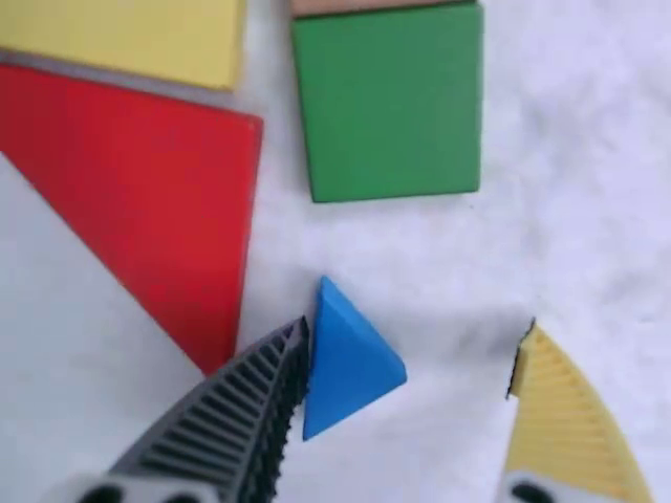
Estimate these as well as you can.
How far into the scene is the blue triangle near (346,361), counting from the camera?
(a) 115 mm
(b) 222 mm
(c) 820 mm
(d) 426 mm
(a) 115 mm
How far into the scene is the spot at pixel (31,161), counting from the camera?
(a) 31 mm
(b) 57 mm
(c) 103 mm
(c) 103 mm
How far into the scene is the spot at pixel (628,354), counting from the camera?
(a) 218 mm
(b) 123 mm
(b) 123 mm
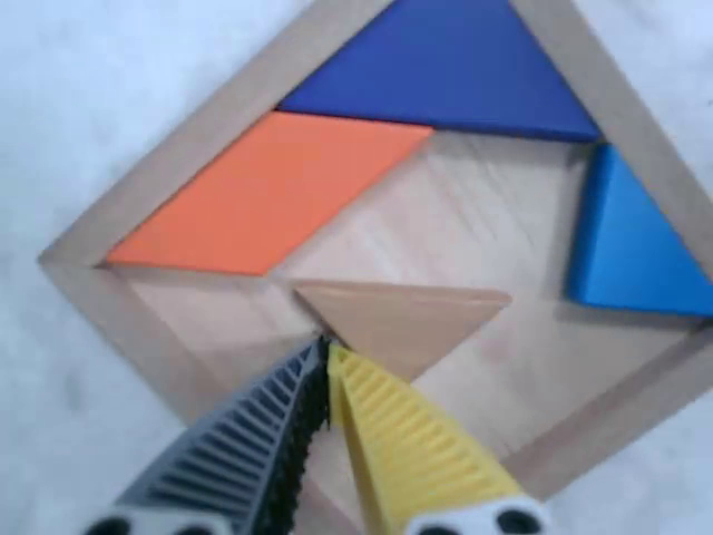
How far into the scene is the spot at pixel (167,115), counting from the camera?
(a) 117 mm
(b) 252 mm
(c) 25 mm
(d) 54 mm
(a) 117 mm
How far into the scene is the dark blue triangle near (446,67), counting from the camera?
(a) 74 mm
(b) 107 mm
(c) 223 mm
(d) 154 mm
(b) 107 mm
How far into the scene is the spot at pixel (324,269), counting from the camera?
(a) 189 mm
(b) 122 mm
(b) 122 mm
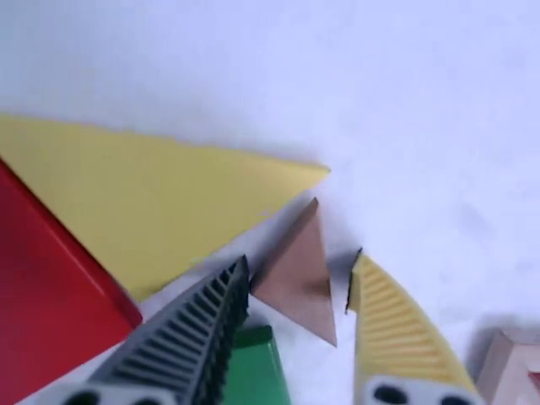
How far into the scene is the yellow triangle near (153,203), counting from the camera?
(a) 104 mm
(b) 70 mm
(a) 104 mm
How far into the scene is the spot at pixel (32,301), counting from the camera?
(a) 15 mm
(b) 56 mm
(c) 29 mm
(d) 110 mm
(d) 110 mm
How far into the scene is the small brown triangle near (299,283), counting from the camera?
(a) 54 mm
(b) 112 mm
(b) 112 mm
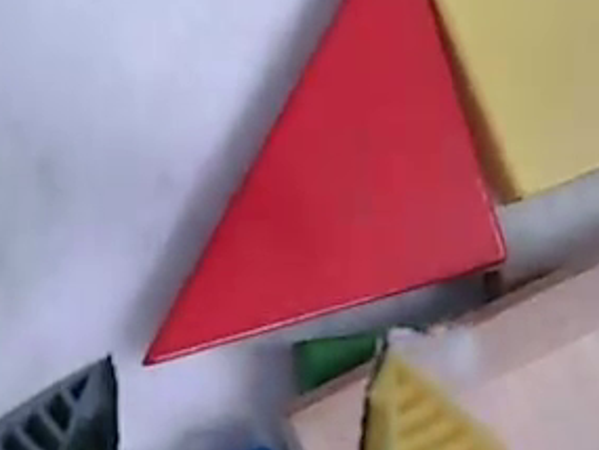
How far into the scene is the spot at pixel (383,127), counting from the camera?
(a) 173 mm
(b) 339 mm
(a) 173 mm
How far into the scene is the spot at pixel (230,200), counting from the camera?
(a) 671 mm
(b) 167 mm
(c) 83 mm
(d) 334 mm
(b) 167 mm
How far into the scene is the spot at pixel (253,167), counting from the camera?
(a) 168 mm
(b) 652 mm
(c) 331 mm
(a) 168 mm
